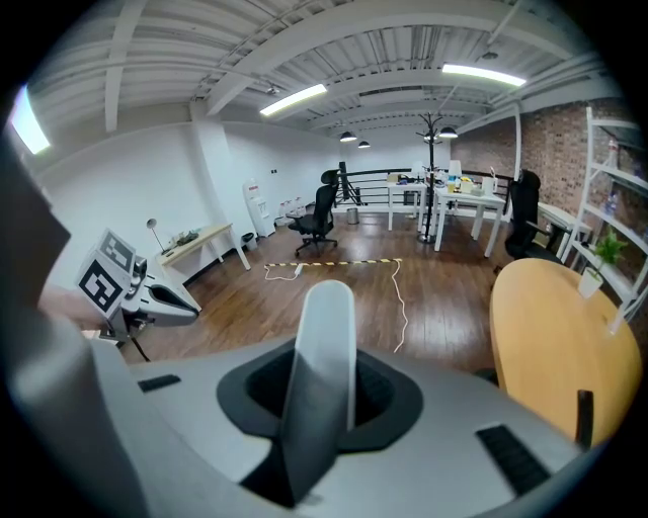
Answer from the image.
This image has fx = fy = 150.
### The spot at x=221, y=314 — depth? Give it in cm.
143

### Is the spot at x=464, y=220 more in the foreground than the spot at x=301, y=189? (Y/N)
Y

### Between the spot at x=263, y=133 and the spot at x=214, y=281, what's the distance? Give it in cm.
341

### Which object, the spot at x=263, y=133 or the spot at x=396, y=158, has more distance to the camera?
spot at x=396, y=158

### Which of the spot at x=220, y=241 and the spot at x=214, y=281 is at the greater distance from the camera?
spot at x=220, y=241

